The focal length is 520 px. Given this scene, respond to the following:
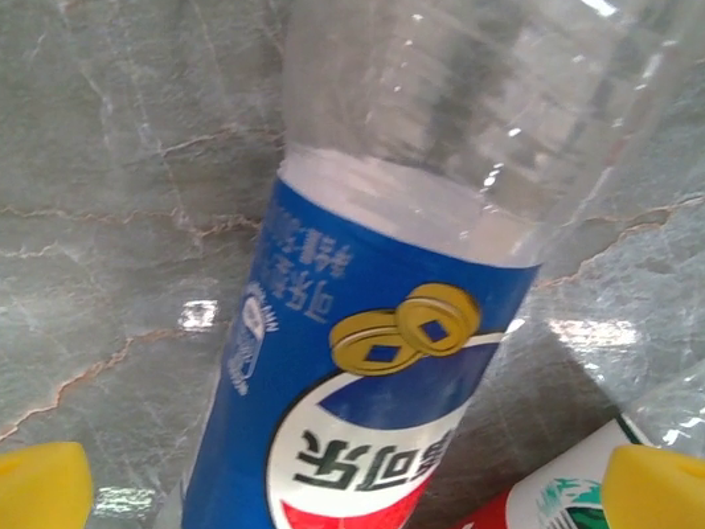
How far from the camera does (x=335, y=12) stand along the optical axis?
0.114 m

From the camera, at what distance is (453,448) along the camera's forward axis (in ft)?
0.525

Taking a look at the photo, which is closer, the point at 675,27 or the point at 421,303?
the point at 421,303

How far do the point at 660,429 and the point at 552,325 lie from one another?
0.054 meters

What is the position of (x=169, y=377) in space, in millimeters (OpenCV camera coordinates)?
(-52, 32, 146)

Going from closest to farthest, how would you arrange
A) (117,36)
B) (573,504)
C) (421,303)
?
(421,303) < (117,36) < (573,504)

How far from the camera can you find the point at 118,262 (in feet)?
0.434

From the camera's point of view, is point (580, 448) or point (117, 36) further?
point (580, 448)

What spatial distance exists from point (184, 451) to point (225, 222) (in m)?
0.074

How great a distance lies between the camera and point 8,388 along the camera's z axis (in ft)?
0.474

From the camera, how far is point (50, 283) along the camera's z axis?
0.134m

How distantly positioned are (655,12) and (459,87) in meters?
0.045

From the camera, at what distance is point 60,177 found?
4.87 inches

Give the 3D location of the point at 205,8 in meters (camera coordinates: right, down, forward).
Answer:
(-0.032, -0.055, 0.112)

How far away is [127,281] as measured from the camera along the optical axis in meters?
0.134

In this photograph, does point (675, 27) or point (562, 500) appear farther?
point (562, 500)

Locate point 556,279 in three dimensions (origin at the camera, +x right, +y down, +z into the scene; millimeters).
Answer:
(54, 4, 140)

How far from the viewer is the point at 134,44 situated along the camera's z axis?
11.4cm

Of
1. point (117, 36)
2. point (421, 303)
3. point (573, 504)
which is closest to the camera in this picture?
point (421, 303)

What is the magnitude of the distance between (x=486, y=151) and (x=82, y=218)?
0.101 metres

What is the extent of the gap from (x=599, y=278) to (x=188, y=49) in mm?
118

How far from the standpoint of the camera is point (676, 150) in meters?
0.129

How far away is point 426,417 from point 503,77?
0.260ft
